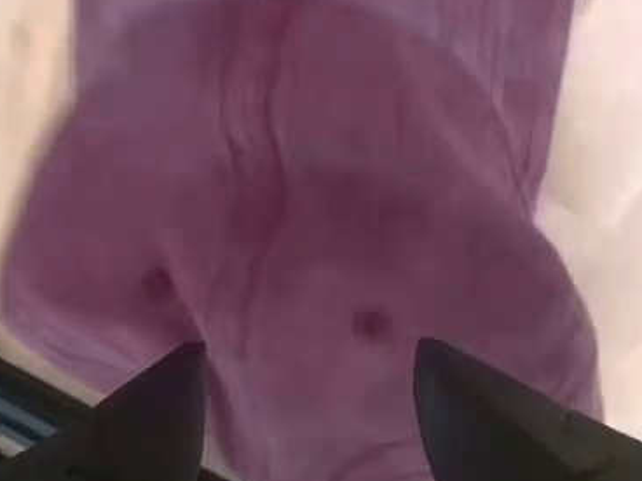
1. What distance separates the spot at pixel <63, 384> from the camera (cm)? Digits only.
24.4
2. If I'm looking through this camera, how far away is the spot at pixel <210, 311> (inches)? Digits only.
5.3
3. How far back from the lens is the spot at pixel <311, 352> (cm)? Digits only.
13.3
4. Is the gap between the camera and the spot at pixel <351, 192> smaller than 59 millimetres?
nope
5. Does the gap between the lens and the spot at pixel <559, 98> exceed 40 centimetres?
nope
